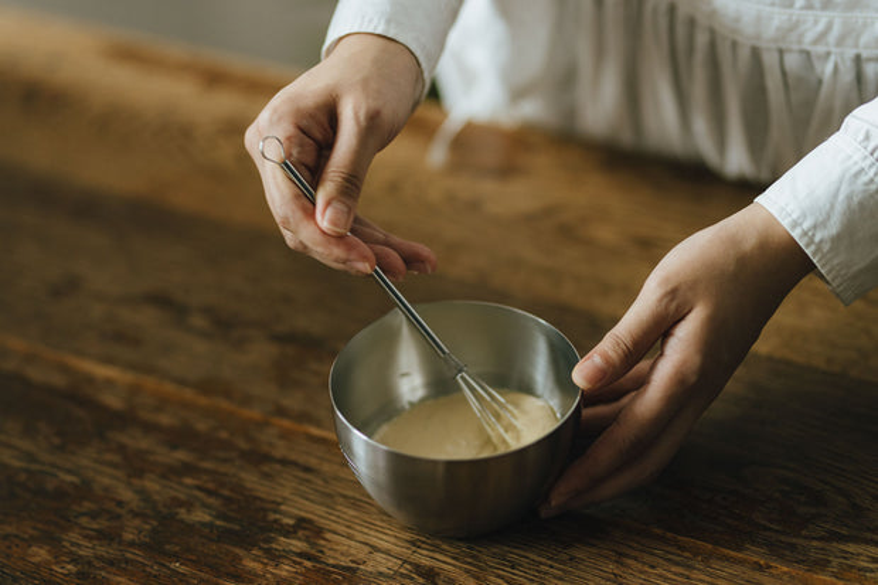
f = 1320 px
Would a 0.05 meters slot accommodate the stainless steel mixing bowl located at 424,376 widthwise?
No.

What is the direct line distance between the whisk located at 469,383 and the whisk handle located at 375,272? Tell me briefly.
That's roughly 0.08 meters.

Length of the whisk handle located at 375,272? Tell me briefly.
0.14 meters end to end.

